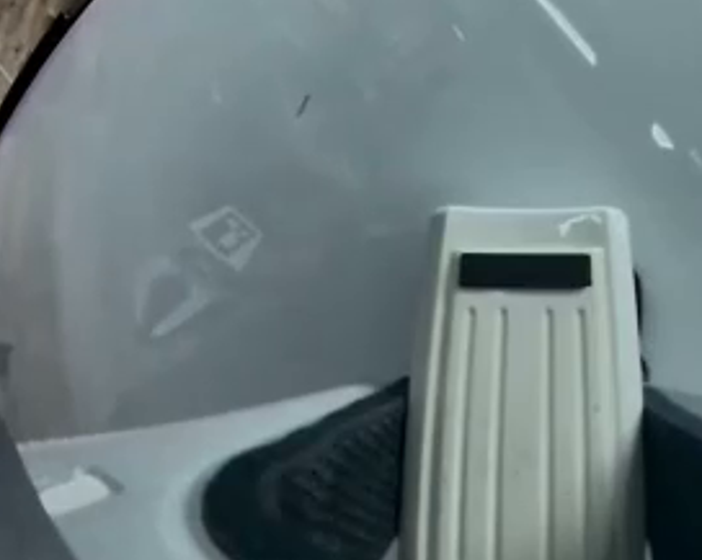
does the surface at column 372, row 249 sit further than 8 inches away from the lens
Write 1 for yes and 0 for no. 0
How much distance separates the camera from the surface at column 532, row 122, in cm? Roughly 11.7 centimeters from the viewpoint.
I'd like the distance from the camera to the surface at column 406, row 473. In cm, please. About 9.4 centimeters.
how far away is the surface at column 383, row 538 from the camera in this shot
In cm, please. About 9.2 centimeters from the camera.
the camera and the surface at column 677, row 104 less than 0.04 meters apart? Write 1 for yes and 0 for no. 0
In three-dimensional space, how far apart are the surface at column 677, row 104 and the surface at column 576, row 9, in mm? Straight line: 59 millimeters.
